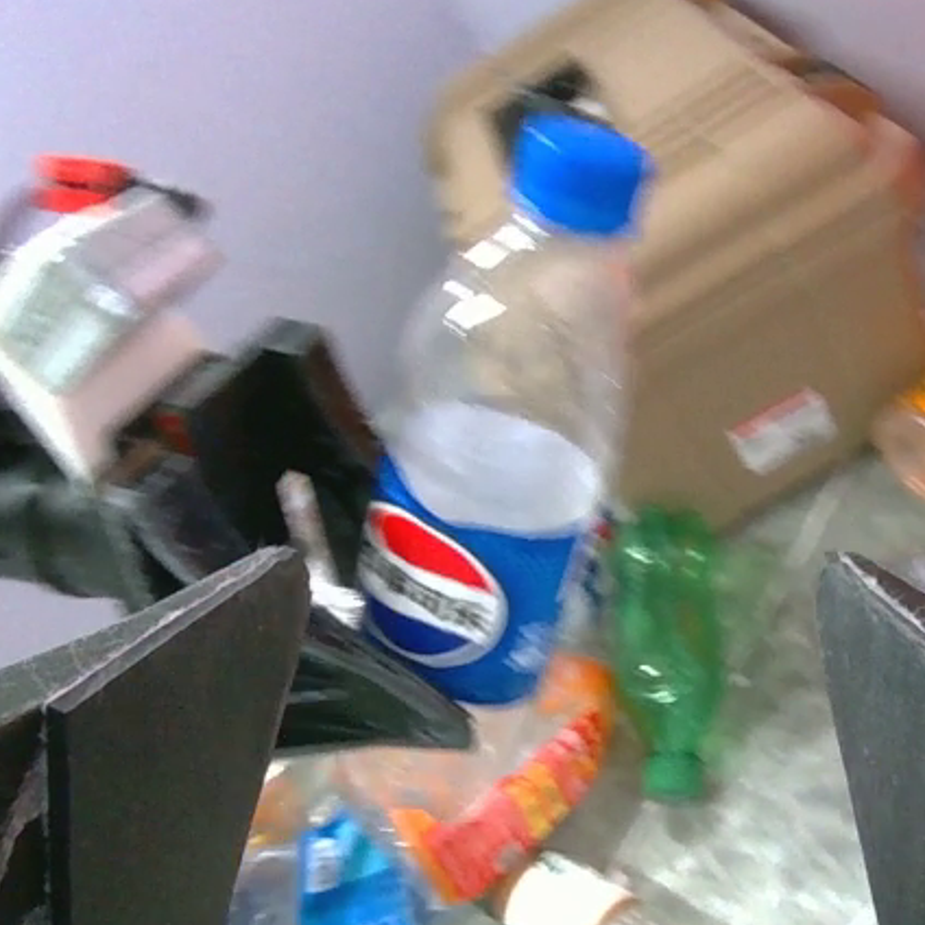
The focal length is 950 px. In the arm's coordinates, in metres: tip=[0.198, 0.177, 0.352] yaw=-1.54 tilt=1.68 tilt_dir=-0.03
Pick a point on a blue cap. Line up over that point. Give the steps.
Blue cap: pixel (583, 166)
Where the gripper would land: below the image
Gap right in the image ≈ 0.012 m
Gap up in the image ≈ 0.100 m
Image right, in the arm's axes = (cos(yaw), sin(yaw)) = (cos(-1.54), sin(-1.54)) = (0.031, -1.000)
Image up, in the arm's axes = (-sin(yaw), cos(yaw)) = (1.000, 0.031)
Move = gap right × image right + gap up × image up = 0.012 × (0.031, -1.000) + 0.100 × (1.000, 0.031) = (0.100, -0.009) m
Goal = tip + move = (0.198, 0.177) + (0.100, -0.009) = (0.298, 0.168) m
Length of the move = √(0.100² + (-0.009)²) = 0.100 m
Lined up to begin with (within 0.02 m)? 0.100 ≥ 0.02, so no
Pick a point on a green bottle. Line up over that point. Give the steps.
Green bottle: pixel (666, 614)
Where the gripper would land: below the image
Gap right in the image ≈ -0.107 m
Gap up in the image ≈ 0.222 m
Image right, in the arm's axes = (cos(yaw), sin(yaw)) = (cos(-1.54), sin(-1.54)) = (0.031, -1.000)
Image up, in the arm's axes = (-sin(yaw), cos(yaw)) = (1.000, 0.031)
Move = gap right × image right + gap up × image up = -0.107 × (0.031, -1.000) + 0.222 × (1.000, 0.031) = (0.219, 0.114) m
Goal = tip + move = (0.198, 0.177) + (0.219, 0.114) = (0.417, 0.291) m
Length of the move = √(0.219² + 0.114²) = 0.247 m
Lined up to begin with (within 0.02 m)? 0.247 ≥ 0.02, so no
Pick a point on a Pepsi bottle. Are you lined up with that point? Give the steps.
Pepsi bottle: pixel (507, 428)
Where the gripper would land: below the image
Gap right in the image ≈ -0.035 m
Gap up in the image ≈ 0.083 m
Image right, in the arm's axes = (cos(yaw), sin(yaw)) = (cos(-1.54), sin(-1.54)) = (0.031, -1.000)
Image up, in the arm's axes = (-sin(yaw), cos(yaw)) = (1.000, 0.031)
Move = gap right × image right + gap up × image up = -0.035 × (0.031, -1.000) + 0.083 × (1.000, 0.031) = (0.082, 0.038) m
Goal = tip + move = (0.198, 0.177) + (0.082, 0.038) = (0.280, 0.215) m
Length of the move = √(0.082² + 0.038²) = 0.090 m
Lined up (within 0.02 m)? 0.090 ≥ 0.02, so no
